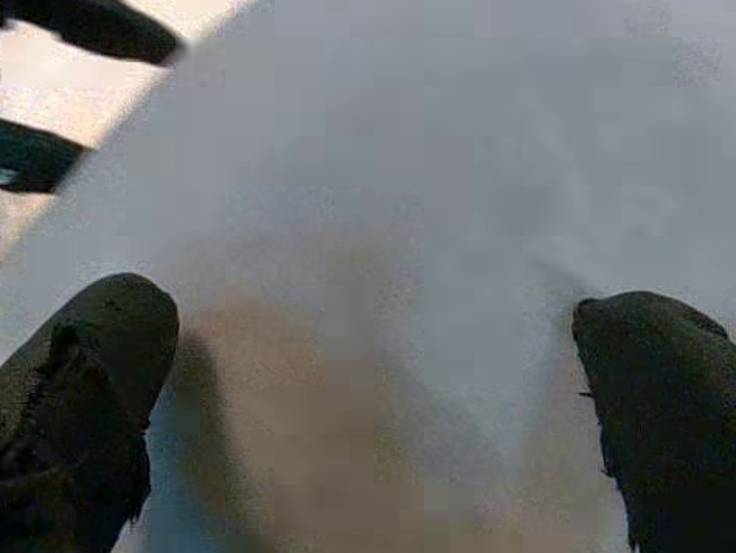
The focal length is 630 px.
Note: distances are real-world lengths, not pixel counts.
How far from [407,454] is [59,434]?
5.4 centimetres

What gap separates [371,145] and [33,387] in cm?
8.1

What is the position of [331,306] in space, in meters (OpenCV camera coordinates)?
(-0.006, 0.005, 0.110)

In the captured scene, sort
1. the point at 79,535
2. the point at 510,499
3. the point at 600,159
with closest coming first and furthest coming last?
1. the point at 79,535
2. the point at 510,499
3. the point at 600,159

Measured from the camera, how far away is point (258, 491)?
0.099 m

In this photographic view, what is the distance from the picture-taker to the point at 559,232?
113 millimetres

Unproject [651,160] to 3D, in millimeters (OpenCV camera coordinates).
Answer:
(57, -24, 131)

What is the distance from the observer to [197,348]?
0.359 feet

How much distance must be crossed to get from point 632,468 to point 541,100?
0.244 ft

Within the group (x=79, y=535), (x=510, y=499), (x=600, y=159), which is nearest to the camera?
(x=79, y=535)

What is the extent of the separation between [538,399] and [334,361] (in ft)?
0.109

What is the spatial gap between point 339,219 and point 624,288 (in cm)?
5.1

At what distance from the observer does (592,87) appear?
13.0 cm

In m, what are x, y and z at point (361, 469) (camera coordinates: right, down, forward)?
(-0.001, 0.030, 0.100)

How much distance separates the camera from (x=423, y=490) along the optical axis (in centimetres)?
9.6

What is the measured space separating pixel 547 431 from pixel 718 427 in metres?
0.031

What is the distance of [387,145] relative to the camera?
12.6 centimetres

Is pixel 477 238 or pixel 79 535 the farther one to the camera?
pixel 477 238

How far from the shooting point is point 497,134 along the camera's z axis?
0.406 feet

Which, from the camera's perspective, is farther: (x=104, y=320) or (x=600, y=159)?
(x=600, y=159)

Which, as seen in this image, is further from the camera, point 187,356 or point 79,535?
point 187,356

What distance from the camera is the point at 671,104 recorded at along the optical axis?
0.435 ft

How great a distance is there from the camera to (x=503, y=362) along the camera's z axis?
10.5 centimetres
